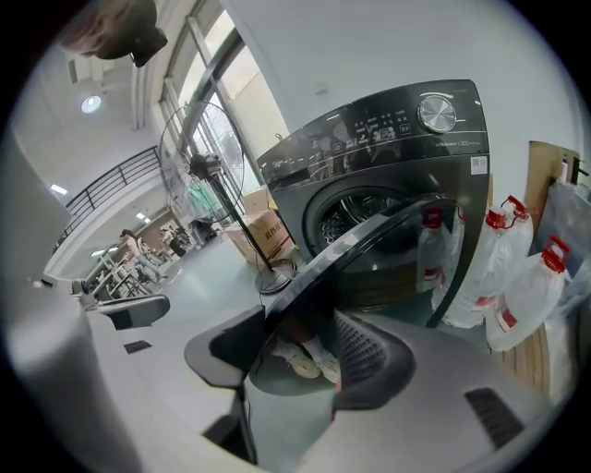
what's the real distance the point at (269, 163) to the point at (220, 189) The distance separating the point at (269, 163) and the point at (220, 189) is roughly 25.8 inches.
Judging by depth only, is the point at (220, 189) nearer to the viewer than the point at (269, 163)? No.
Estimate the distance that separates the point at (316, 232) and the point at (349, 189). The distance from the point at (316, 232) to the point at (349, 189) is 8.6 inches.
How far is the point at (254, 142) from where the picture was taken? The point at (254, 142) sits 67.1 inches from the camera.
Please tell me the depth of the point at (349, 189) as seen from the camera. From where the picture was taken, the point at (349, 189) is about 12.3 inches away.
